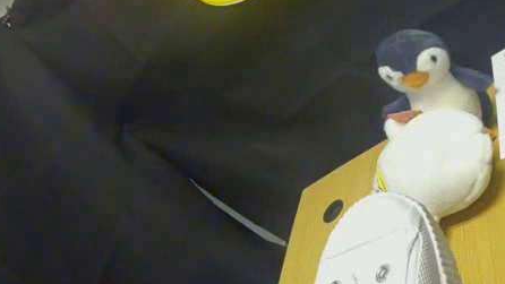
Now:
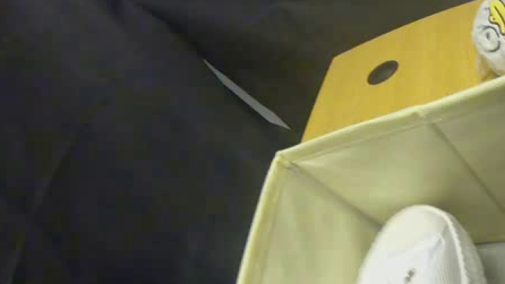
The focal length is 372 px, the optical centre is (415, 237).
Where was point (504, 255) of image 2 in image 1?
out of view
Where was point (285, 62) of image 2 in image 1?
[266, 196]
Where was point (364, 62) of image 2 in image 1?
[320, 200]
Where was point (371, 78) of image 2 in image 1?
[326, 216]
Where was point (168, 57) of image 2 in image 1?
[171, 191]
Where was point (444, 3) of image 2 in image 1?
[378, 135]
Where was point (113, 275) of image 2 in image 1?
out of view
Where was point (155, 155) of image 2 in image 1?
[174, 274]
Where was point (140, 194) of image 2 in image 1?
out of view
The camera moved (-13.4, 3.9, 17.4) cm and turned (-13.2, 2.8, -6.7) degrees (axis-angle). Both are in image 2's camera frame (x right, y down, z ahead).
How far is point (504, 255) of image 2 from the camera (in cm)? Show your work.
Same point in image 1: out of view, so can't triangulate
Depth by eye ≈ 29.2 cm
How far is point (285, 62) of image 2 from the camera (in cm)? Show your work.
Same point in image 1: (266, 196)
Lens distortion: too large to triangulate
Depth by eye ≈ 71.3 cm
